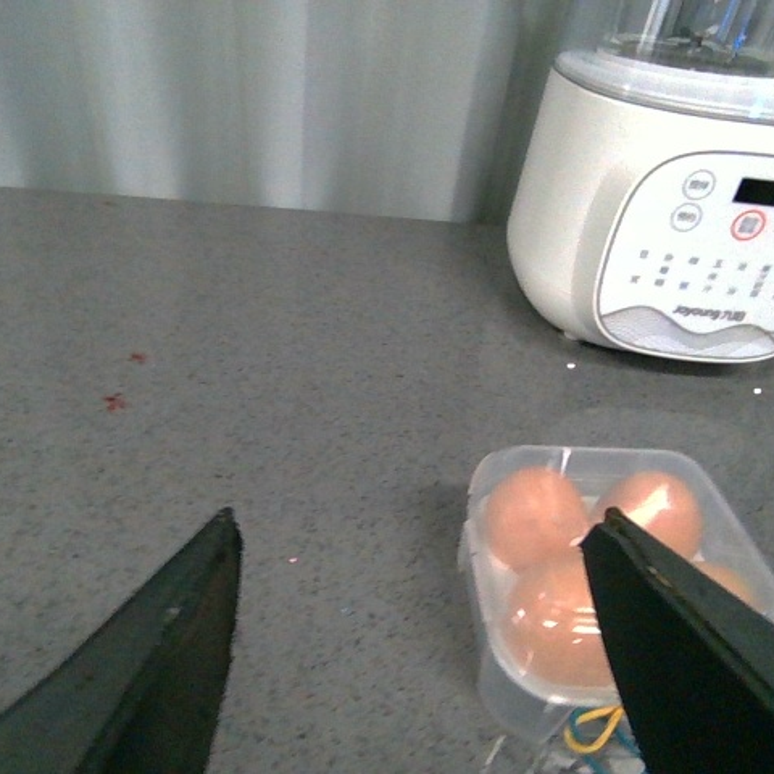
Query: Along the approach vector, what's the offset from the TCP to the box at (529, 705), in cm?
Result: 5.8 cm
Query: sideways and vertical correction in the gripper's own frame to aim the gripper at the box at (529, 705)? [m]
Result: 0.052 m right, then 0.129 m down
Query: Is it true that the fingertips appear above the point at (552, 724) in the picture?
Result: yes
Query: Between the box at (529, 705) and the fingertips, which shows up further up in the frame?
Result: the fingertips
